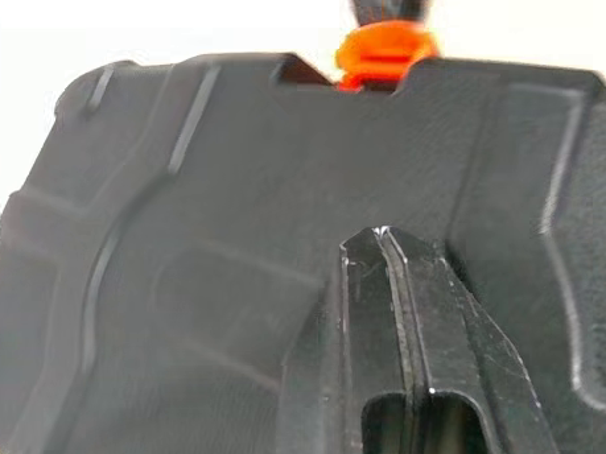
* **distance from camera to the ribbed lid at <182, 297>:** 12.8 cm
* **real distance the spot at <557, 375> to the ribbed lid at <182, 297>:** 8.5 cm
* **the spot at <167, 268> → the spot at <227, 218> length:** 2.1 cm
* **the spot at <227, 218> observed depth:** 13.0 cm
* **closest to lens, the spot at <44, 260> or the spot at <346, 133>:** The spot at <346, 133>
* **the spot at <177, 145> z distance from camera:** 14.9 cm
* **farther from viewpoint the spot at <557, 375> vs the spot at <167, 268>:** The spot at <167, 268>
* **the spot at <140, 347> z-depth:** 13.2 cm
